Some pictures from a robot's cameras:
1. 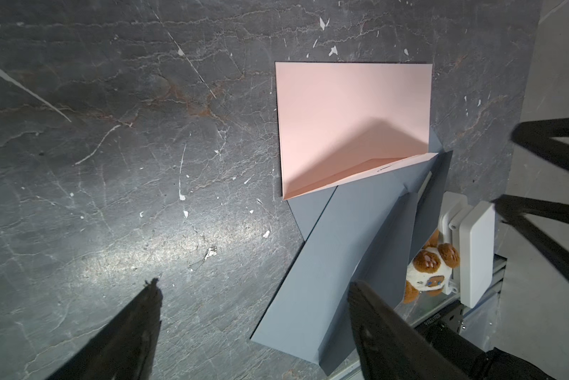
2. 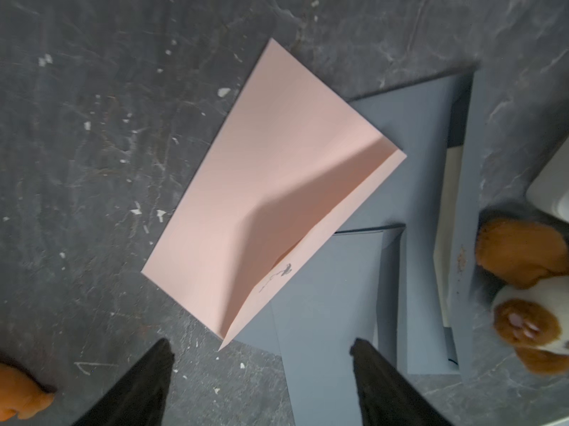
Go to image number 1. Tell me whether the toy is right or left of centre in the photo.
right
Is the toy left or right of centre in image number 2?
right
